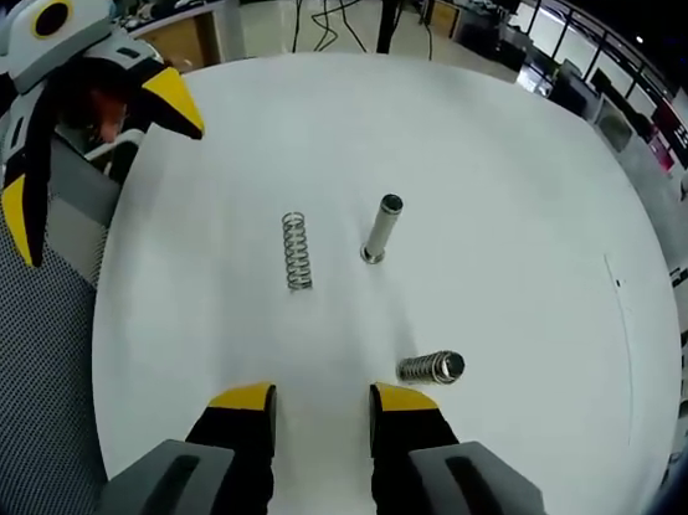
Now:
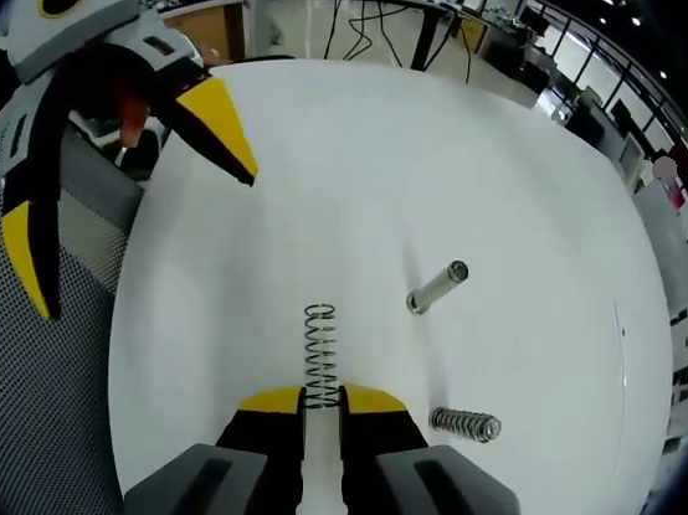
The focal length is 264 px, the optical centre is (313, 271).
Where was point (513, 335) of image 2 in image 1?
[487, 285]
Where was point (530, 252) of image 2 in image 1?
[501, 206]
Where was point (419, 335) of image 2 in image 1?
[377, 285]
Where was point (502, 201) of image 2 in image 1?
[466, 160]
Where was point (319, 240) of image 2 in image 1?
[276, 206]
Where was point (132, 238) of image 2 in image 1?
[112, 230]
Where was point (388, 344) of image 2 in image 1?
[345, 295]
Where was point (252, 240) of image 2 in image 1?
[216, 212]
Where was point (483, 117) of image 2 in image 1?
[448, 89]
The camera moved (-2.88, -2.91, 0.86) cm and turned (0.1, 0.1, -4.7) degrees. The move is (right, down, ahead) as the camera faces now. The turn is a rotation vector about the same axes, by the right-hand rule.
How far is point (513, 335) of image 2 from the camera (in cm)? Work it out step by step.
Same point in image 1: (487, 285)
Lens distortion: too large to triangulate
Estimated depth ~ 16.0 cm
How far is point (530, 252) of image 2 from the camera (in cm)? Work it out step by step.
Same point in image 1: (501, 206)
Lens distortion: too large to triangulate
Estimated depth ~ 19.2 cm
